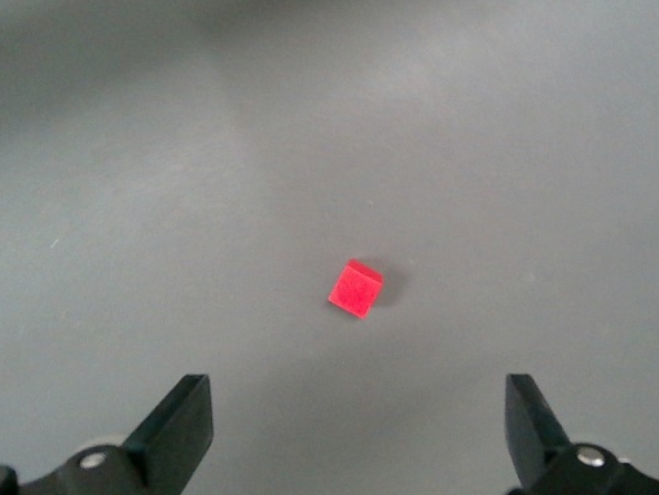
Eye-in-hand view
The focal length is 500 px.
The red cube has a width of thirty-eight millimetres.
In this image, the depth of the red cube is roughly four hundred forty-five millimetres.
